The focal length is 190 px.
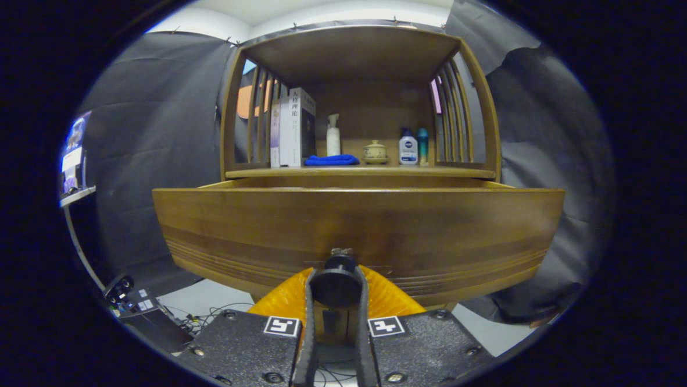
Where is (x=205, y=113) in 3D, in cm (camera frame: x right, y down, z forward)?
(-93.5, -62.8, 88.6)

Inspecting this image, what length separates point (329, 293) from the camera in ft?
0.340

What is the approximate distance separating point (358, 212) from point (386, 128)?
1.844 ft

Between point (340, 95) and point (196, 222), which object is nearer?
point (196, 222)

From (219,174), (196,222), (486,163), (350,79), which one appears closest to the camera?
(196,222)

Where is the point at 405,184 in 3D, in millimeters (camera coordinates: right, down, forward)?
(102, -16, 296)

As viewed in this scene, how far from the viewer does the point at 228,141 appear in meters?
0.333

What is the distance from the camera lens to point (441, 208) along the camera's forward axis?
4.78 inches

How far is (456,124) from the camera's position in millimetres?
390

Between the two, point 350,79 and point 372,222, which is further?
point 350,79

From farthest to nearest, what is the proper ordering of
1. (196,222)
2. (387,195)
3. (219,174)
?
(219,174), (196,222), (387,195)

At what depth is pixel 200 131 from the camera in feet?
2.934

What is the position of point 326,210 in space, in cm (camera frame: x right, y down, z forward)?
(-1.2, 1.3, 13.0)

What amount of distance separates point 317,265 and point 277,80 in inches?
25.94

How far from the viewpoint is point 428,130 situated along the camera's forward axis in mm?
575

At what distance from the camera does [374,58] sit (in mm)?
396

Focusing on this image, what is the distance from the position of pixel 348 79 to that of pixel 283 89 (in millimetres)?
242

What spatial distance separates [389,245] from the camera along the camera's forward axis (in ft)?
0.424

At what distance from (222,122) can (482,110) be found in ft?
1.770

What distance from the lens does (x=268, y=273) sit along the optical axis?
0.467 ft

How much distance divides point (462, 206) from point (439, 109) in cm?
55.2

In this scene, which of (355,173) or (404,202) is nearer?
(404,202)

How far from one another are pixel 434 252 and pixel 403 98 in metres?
0.638
